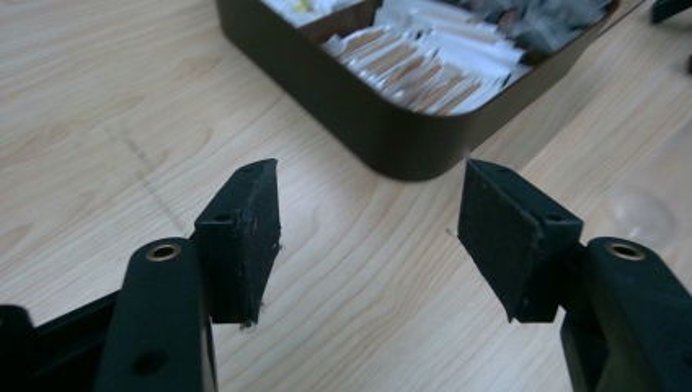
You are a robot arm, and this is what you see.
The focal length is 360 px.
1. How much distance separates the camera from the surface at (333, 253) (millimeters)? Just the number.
204
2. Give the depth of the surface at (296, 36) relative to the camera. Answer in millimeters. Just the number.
224
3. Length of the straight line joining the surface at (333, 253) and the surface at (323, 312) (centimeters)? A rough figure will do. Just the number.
3
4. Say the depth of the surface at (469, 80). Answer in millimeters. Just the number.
221
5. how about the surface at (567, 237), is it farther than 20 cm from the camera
No.
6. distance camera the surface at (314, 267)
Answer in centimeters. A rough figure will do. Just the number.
20
